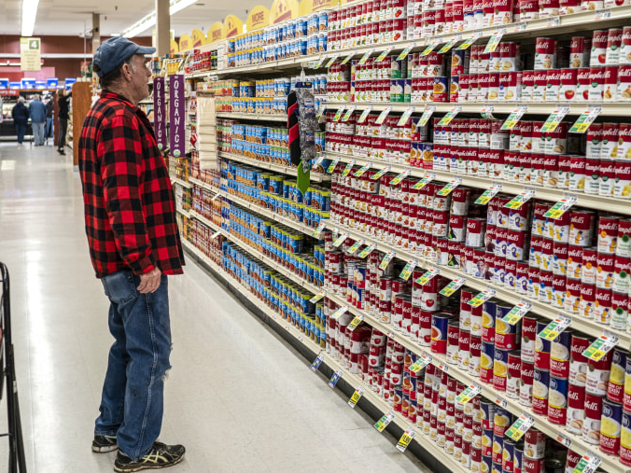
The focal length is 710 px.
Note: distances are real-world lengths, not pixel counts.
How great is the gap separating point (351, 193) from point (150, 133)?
52.0 inches

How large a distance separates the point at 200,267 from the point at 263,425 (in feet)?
13.0

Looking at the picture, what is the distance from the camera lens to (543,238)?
2.57 metres

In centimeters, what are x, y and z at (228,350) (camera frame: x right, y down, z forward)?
(-62, 80, 503)

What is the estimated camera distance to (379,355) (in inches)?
155

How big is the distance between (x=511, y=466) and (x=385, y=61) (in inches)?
78.9

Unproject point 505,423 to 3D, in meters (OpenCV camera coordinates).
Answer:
(0.75, 0.74, 2.84)

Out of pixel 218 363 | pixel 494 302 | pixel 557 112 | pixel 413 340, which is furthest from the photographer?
pixel 218 363

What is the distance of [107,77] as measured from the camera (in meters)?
3.14

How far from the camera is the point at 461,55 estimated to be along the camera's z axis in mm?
3016

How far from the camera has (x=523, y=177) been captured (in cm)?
265

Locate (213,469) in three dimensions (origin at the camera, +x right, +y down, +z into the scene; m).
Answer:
(-0.48, 1.10, 3.37)

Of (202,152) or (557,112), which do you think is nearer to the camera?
(557,112)

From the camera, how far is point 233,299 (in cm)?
635

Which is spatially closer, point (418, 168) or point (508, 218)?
point (508, 218)

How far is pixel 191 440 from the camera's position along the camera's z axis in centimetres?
366

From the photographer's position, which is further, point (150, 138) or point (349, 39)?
point (349, 39)

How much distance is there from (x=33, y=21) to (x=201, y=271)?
16.8 m

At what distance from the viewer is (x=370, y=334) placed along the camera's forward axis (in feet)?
13.5

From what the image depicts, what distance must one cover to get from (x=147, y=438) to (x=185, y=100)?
5174 mm

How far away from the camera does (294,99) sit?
4401 millimetres

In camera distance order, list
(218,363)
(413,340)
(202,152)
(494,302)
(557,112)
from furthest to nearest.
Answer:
(202,152) > (218,363) > (413,340) > (494,302) > (557,112)

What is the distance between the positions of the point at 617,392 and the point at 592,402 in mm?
108
